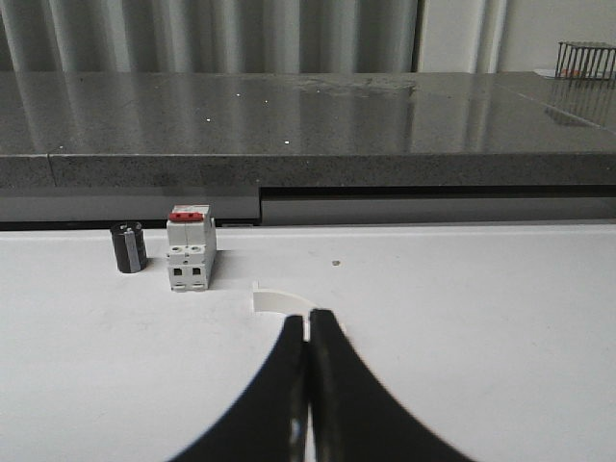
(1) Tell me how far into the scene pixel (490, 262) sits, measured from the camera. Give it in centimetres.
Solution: 50.7 centimetres
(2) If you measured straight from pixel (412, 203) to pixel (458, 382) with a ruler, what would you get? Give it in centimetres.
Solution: 26.4 centimetres
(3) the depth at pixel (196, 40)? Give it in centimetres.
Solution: 103.3 centimetres
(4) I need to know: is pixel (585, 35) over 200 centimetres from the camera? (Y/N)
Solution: N
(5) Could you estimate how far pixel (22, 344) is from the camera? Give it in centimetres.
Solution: 39.3 centimetres
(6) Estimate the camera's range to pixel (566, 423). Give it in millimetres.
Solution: 320 millimetres
